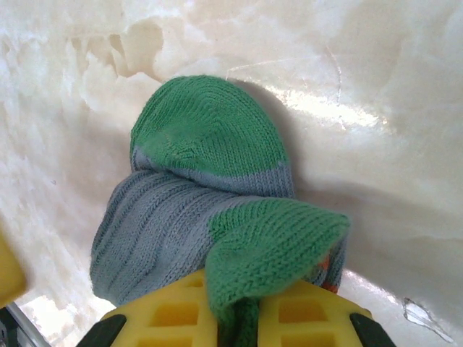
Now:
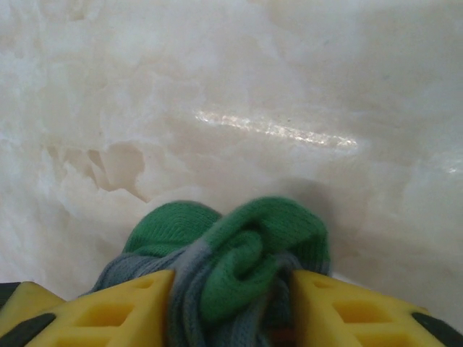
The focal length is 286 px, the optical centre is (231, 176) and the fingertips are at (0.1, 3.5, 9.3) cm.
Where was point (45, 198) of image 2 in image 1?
[68, 95]
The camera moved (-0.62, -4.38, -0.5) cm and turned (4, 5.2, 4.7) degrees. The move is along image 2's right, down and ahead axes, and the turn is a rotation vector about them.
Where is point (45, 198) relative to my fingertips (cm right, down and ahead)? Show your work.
Match in image 1: (68, 95)
Lens distortion: small
With the camera's turn undone = (68, 95) rotated by (-4, -5.2, -4.7) degrees = (29, 127)
Parallax in y = 127 − 198 = -71 px
Pixels from centre = 127 − 176 = -49 px
Depth = (focal length × move down − pixels from centre × move ahead) / parallax = (286 × (-4.38) − (-49) × (-0.5)) / (-71) = (-1252.68 − 24.5) / (-71) = -1277.18 / (-71) = 18.0 cm
Right of the camera ≈ -11.9 cm
Down from the camera ≈ 1.4 cm
Offset = (right, down, depth) − fingertips = (-11.9, 1.4, 18.0) − (0.1, 3.5, 9.3) = (-12.0, -2.1, 8.7) cm
Between the fingers? no
